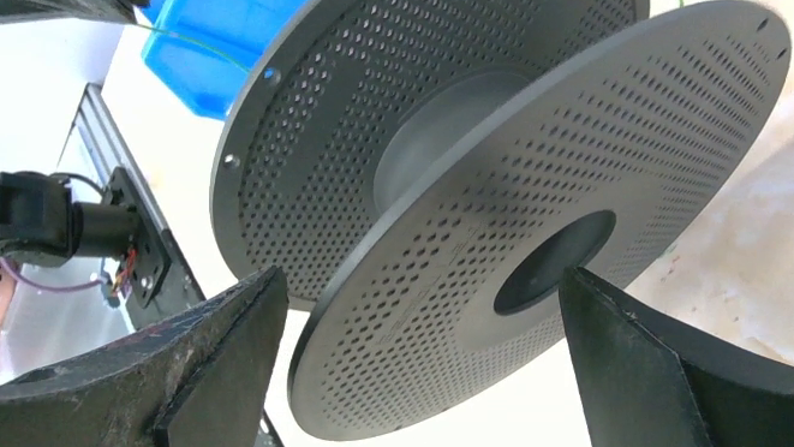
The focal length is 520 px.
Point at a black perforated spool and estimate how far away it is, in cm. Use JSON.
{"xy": [621, 139], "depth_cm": 12.8}
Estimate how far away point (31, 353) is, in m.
0.800
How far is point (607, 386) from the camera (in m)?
0.111
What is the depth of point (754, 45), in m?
0.132
